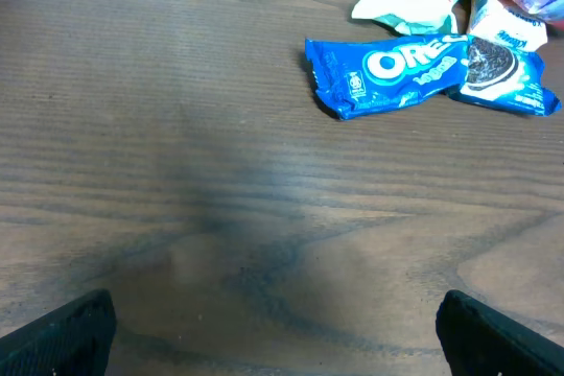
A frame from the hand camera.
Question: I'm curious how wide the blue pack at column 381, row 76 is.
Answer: ~1.9 inches.

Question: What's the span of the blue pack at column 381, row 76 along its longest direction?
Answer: ~4.1 inches.

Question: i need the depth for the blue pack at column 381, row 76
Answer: ~8.5 inches.

